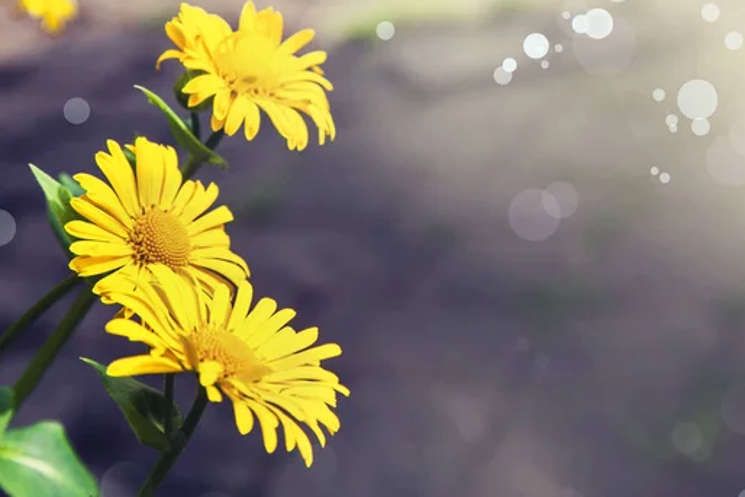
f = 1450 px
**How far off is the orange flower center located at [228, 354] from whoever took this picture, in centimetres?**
31.1 centimetres

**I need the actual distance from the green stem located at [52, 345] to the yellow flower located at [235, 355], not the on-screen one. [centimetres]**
7.6 centimetres

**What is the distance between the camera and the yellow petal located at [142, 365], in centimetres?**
28.4 centimetres

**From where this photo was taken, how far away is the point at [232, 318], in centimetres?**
32.1 centimetres

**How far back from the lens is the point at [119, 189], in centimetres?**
31.8 centimetres

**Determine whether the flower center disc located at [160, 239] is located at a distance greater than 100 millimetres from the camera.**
yes

